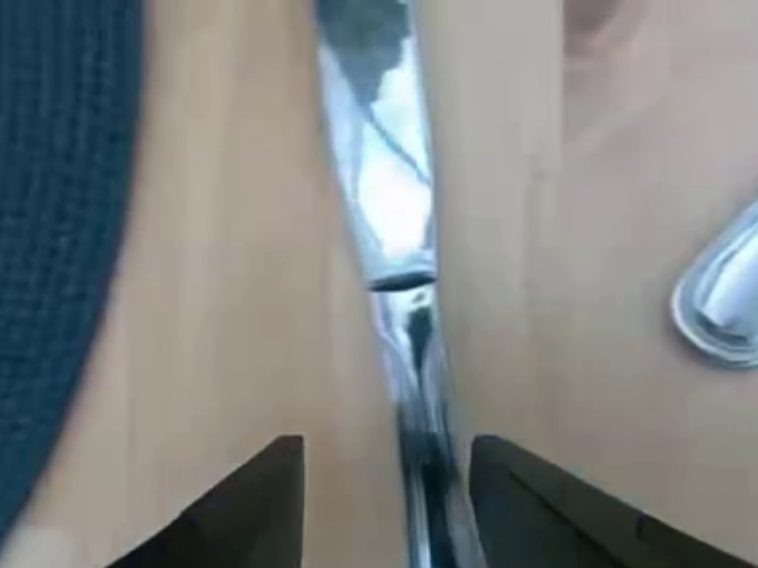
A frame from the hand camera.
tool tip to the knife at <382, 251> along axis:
2.3 cm
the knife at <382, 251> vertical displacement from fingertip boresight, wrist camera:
Up by 3.2 cm
